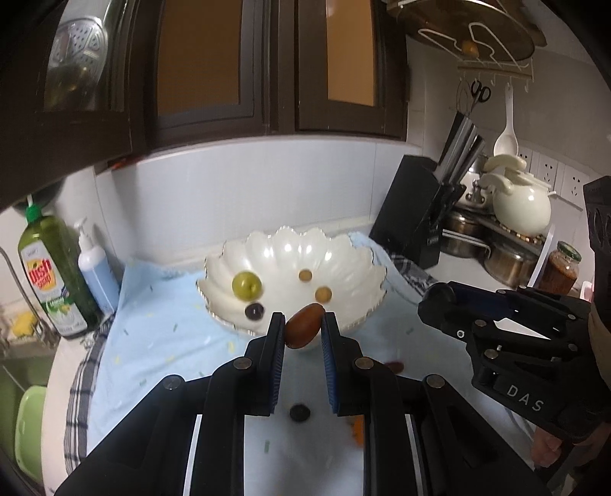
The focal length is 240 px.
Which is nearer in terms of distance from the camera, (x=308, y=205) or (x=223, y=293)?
(x=223, y=293)

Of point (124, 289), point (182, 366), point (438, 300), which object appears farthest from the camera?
point (124, 289)

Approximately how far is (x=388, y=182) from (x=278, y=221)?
305 millimetres

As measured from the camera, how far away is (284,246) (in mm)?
459

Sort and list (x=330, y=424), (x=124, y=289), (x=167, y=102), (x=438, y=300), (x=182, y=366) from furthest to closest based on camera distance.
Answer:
(x=167, y=102)
(x=124, y=289)
(x=182, y=366)
(x=330, y=424)
(x=438, y=300)

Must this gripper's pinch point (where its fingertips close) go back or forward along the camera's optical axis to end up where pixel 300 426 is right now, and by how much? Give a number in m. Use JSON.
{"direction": "forward", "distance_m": 0.073}

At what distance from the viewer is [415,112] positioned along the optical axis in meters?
0.521

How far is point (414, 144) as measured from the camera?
0.571 metres

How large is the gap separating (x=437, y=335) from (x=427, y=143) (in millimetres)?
532

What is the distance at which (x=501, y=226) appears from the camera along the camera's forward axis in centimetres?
37.5

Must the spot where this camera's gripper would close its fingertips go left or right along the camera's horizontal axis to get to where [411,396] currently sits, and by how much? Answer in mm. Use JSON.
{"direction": "right", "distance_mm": 35}

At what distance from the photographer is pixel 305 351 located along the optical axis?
29.3 cm

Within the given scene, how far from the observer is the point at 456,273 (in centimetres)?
45.2

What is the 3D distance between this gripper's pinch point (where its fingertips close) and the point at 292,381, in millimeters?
167

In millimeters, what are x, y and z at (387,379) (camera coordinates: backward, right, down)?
(-64, 27, 38)

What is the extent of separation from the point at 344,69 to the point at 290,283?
1.728 feet

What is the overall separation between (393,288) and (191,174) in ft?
1.360

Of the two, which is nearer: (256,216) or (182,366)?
(182,366)

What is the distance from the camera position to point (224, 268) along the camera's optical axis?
38.8 centimetres

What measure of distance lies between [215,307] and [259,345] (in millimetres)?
237

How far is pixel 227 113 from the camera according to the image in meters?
0.446

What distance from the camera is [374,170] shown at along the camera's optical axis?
0.519 metres

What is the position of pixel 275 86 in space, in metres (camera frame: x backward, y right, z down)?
(-0.399, -0.058, -0.369)

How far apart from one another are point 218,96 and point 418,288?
0.601 m

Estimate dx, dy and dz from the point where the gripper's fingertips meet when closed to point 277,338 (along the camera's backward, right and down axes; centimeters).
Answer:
(3.6, -1.0, -0.1)

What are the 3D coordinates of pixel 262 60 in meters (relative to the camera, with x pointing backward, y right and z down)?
(-0.396, -0.094, -0.465)

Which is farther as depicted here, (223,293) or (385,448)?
(223,293)
